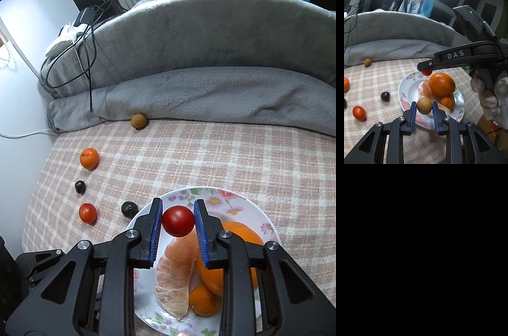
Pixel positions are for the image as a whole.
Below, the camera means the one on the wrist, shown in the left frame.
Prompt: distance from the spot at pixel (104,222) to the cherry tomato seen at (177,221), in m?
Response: approximately 0.166 metres

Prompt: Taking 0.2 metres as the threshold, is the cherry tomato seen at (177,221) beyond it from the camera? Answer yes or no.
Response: no

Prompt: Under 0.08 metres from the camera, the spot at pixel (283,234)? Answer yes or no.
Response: no

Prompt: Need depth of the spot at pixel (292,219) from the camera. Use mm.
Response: approximately 142 millimetres

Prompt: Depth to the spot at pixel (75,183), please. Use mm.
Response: approximately 268 millimetres

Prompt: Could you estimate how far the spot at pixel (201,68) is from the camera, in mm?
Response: approximately 212 millimetres

